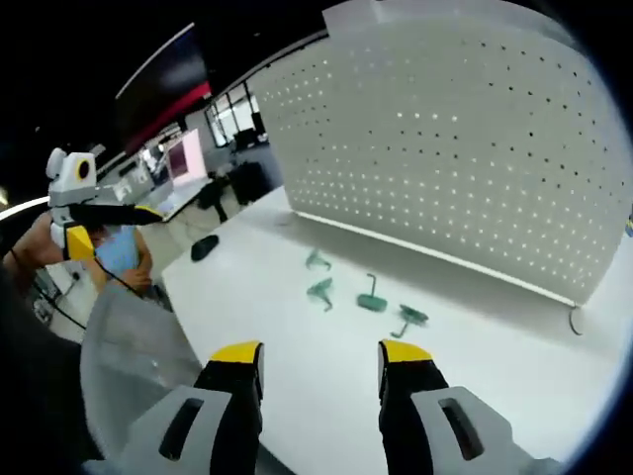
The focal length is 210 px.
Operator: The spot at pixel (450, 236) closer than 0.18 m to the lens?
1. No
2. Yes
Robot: 1
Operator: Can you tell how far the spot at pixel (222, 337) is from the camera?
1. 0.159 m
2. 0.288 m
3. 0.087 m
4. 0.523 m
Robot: 2
